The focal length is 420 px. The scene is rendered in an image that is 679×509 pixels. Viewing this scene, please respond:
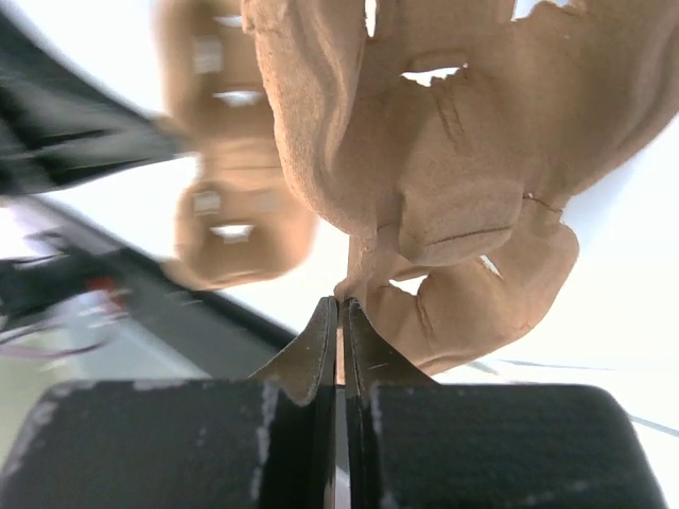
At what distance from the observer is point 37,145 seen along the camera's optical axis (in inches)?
8.47

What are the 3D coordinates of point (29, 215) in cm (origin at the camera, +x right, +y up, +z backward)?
(-51.8, 5.5, -68.3)

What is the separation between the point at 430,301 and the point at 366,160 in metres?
0.077

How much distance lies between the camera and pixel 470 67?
0.133 metres

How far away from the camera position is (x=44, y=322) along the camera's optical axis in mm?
549

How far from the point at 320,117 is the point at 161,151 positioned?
0.562ft

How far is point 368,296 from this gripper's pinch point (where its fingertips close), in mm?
17

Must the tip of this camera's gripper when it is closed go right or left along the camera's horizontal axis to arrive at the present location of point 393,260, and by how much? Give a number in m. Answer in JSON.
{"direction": "right", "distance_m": 0.020}

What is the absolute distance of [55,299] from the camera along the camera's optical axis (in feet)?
1.795

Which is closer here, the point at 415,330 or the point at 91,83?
the point at 415,330

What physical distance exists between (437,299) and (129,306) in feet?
1.803

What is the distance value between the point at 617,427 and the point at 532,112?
0.399 feet

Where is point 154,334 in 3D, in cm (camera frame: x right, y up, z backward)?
(-26.7, -12.2, -58.8)

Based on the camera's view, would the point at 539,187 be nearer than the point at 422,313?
Yes

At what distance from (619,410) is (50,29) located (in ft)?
1.914

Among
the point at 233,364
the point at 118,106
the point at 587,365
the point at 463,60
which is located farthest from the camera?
the point at 233,364

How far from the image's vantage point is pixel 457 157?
0.432 ft

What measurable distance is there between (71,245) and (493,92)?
0.673 metres

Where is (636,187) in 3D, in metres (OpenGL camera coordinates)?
(0.147, 0.031, -0.204)

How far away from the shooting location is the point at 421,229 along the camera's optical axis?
0.136 m

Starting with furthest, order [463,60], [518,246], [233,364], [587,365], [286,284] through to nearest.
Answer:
[233,364]
[286,284]
[587,365]
[518,246]
[463,60]

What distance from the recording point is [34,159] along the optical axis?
0.719 ft

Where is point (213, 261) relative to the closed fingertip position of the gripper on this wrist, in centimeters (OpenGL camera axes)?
(-6.8, 1.0, -7.5)

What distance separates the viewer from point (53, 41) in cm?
45.0

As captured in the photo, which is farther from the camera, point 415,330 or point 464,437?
point 415,330

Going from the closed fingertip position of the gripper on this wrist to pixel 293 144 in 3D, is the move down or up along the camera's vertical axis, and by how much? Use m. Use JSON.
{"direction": "up", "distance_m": 0.044}

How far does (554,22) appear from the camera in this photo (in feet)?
0.390
